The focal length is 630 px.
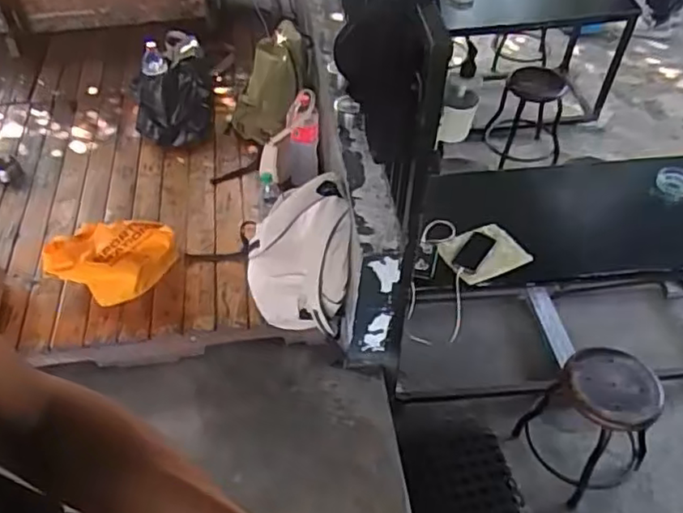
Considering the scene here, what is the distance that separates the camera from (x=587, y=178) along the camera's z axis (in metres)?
2.06

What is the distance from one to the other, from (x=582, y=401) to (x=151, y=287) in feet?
4.06

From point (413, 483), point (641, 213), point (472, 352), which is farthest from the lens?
point (472, 352)

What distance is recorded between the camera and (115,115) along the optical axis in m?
2.34

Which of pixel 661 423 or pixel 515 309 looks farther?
pixel 515 309

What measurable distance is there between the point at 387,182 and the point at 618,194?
0.85 meters

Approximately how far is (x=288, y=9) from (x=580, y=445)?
2.00 m

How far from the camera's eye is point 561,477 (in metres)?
1.97

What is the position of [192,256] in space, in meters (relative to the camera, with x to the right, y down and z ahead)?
(-0.453, 0.000, 1.890)

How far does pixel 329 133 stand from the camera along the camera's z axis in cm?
183.3

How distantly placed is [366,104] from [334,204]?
0.30m

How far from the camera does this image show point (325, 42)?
6.967 ft

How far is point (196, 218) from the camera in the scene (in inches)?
79.49

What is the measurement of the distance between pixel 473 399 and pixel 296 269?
2.725 ft

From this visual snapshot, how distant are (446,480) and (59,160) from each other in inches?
64.88

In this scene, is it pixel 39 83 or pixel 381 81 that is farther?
pixel 39 83

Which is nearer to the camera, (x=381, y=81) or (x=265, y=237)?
(x=381, y=81)

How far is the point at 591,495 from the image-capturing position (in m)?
1.91

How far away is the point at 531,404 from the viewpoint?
2.09 m

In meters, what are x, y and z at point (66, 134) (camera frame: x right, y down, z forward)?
(-0.985, -0.435, 2.208)

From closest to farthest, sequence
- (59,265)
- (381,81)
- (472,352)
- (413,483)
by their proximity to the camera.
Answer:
(381,81), (59,265), (413,483), (472,352)

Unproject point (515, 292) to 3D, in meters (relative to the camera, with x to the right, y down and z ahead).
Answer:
(0.650, 0.137, 2.406)

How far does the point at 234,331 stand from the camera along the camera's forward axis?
174.6cm
